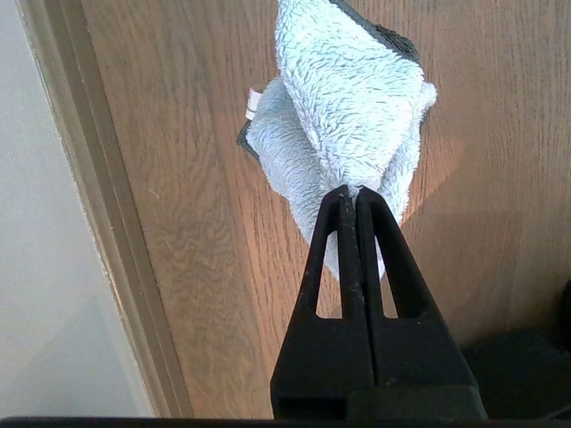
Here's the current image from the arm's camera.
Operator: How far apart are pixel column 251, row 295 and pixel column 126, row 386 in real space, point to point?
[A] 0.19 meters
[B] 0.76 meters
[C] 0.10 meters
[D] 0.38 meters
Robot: [A] 0.19 meters
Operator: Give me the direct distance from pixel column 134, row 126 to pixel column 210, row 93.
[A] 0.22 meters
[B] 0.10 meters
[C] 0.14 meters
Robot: [B] 0.10 meters
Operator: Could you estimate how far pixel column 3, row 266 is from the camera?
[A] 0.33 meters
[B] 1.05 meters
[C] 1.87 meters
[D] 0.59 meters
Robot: [A] 0.33 meters
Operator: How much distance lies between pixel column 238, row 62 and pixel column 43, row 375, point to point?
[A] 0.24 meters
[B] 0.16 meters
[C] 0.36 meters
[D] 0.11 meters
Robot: [C] 0.36 meters
